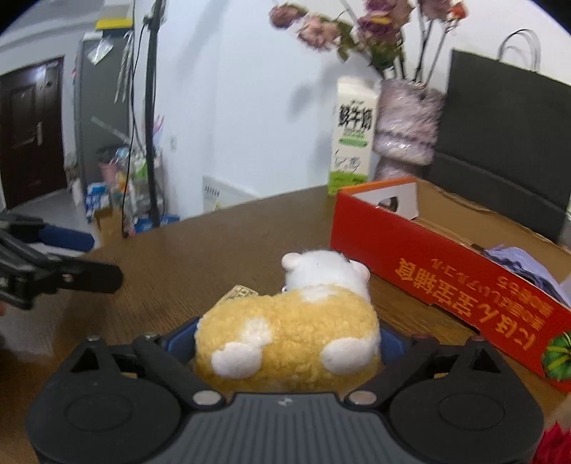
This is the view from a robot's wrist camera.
Operator: Give the depth of pixel (374, 94) relative to the camera.
1. 38.8 cm 2. 15.7 cm 3. 24.7 cm
Robot: 1
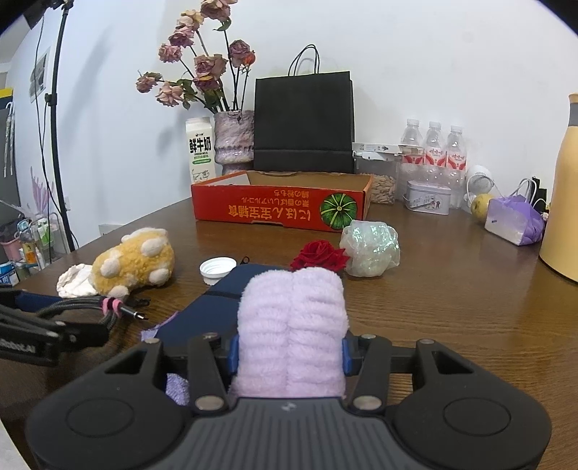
Operator: Give the depth of pixel (212, 193) relative to the camera.
1. 47.2 cm 2. 100.4 cm
Robot: 1
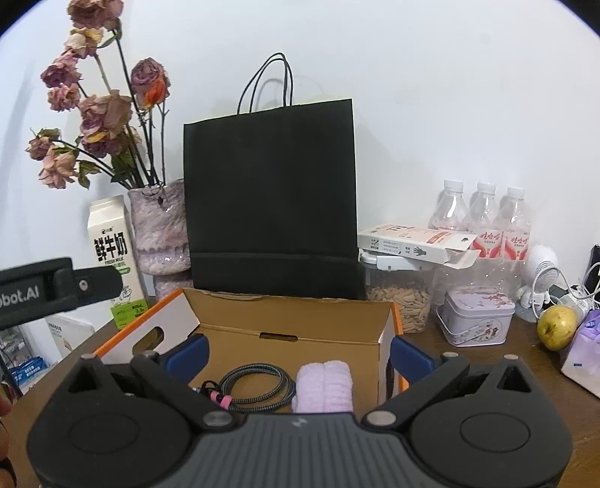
Operator: Give the depth of pixel (194, 101) relative to the camera.
1. 28.7 cm 2. 42.7 cm 3. 19.3 cm
Robot: 2
